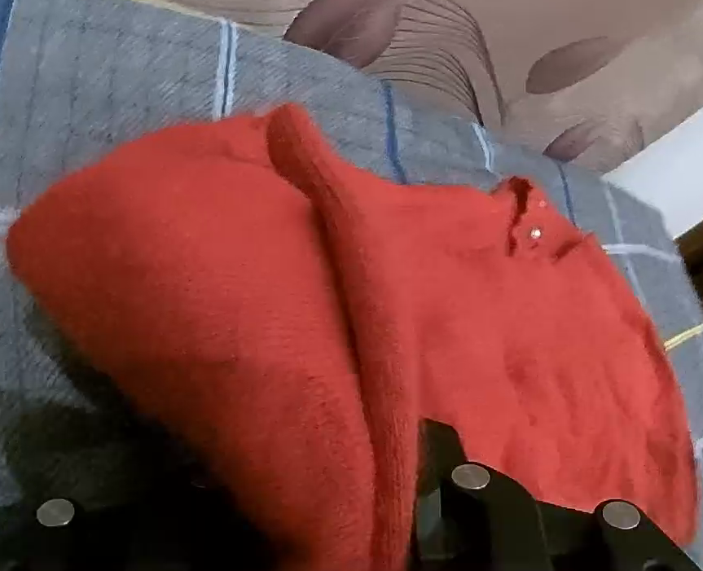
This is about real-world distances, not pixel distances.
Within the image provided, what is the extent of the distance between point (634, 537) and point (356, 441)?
0.054 metres

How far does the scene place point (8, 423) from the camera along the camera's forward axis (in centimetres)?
10.8

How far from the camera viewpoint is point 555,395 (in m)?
0.211

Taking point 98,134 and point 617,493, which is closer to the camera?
point 98,134

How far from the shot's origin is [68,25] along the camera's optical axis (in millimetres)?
157

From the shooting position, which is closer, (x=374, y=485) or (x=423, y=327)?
(x=374, y=485)

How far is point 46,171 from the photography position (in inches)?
5.73

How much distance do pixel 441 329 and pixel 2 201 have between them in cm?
16.7

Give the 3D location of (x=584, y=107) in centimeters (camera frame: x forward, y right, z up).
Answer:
(36.8, 19.7, 14.5)

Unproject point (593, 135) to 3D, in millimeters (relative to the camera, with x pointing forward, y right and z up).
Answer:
(423, 233, 139)

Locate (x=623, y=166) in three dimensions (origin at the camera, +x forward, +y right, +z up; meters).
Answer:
(0.496, 0.310, 0.129)

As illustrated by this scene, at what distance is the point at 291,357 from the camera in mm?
91

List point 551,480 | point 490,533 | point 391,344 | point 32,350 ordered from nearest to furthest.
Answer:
1. point 490,533
2. point 391,344
3. point 32,350
4. point 551,480

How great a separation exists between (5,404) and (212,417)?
75 millimetres

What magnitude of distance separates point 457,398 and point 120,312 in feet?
0.407

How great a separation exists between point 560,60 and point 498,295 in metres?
0.179

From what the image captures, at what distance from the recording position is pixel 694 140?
48.8 centimetres

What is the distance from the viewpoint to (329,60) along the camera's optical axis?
0.254 m

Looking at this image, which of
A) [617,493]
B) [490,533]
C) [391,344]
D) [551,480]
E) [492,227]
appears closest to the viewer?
[490,533]

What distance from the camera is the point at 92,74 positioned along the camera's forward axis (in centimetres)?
16.3

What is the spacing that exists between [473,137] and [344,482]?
0.305 m

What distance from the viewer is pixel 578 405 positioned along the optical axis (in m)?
0.220

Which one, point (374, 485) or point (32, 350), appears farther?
point (32, 350)
